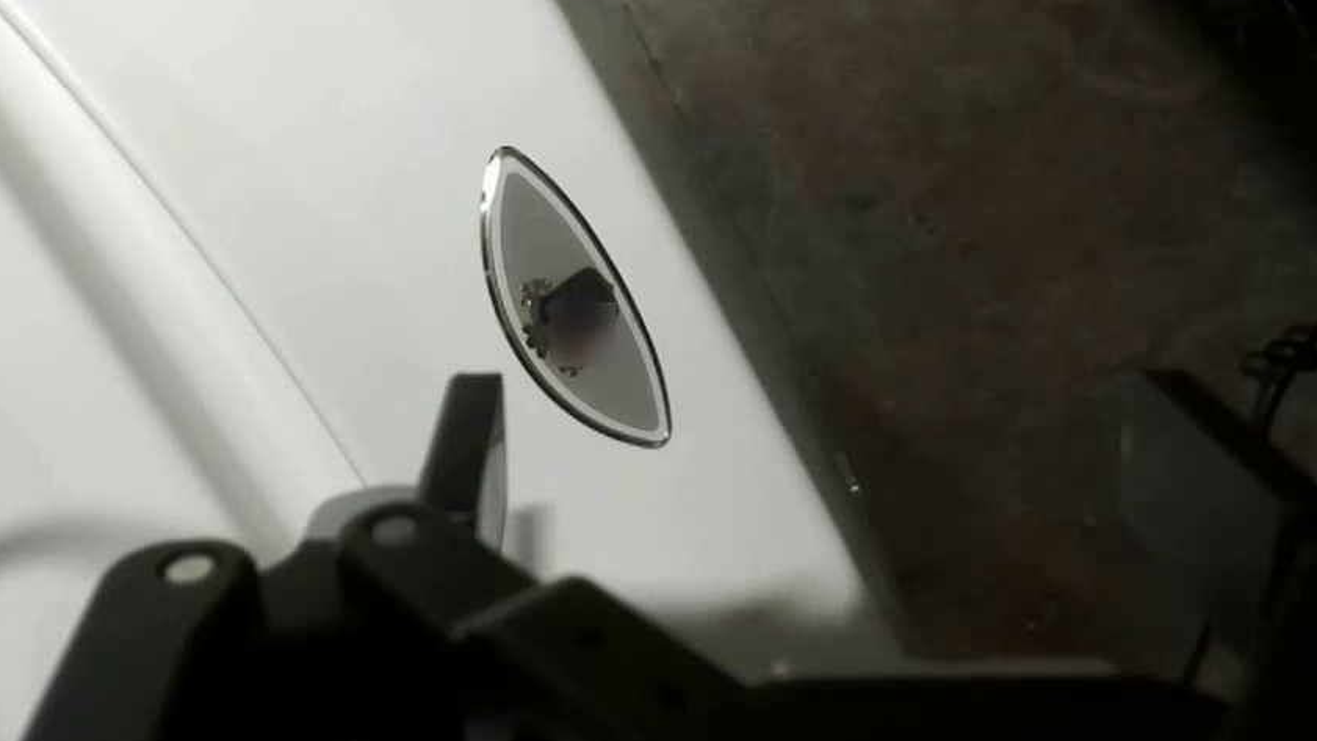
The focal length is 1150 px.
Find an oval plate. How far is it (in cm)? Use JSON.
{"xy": [570, 320], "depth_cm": 31.8}
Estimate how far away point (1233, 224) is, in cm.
118.3
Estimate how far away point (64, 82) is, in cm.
26.8
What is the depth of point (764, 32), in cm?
114.1
